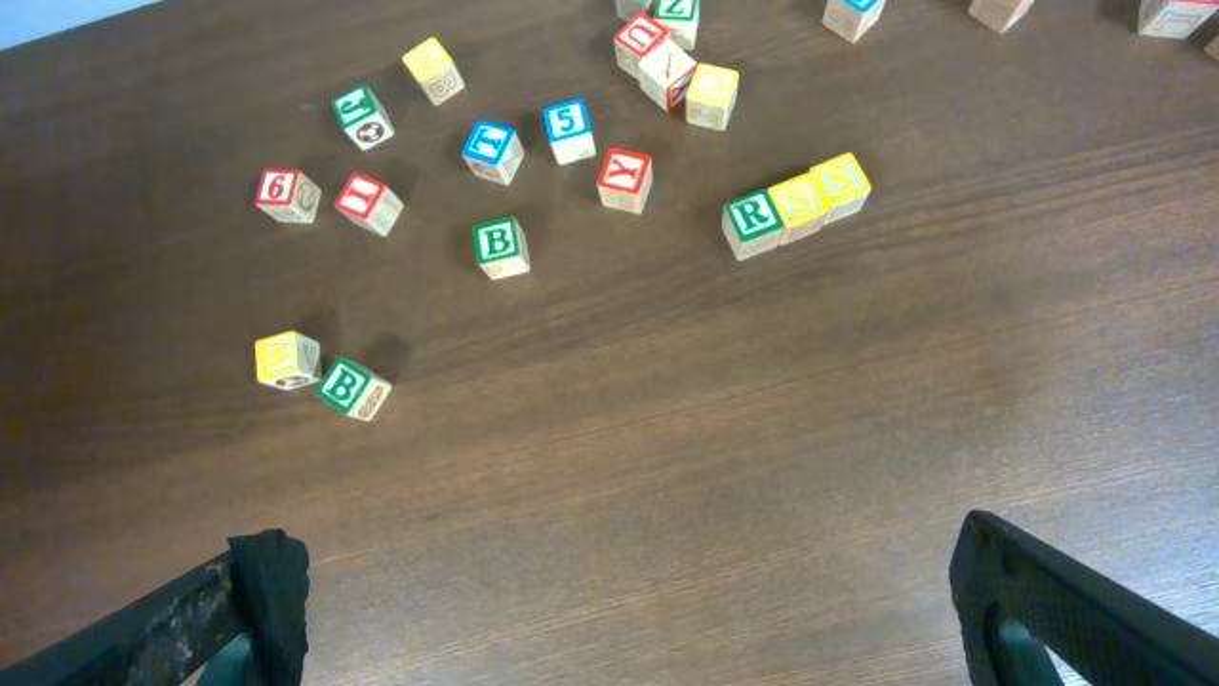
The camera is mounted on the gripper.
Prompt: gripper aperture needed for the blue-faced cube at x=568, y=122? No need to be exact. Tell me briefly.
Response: 32 mm or so.

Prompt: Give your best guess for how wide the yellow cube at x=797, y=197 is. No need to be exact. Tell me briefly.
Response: 32 mm wide.

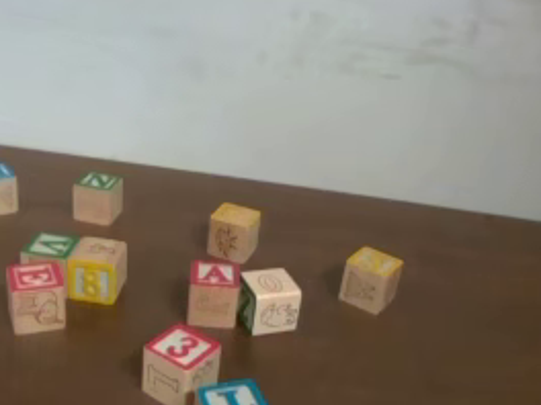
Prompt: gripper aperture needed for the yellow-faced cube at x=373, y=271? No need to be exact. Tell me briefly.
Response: 34 mm or so.

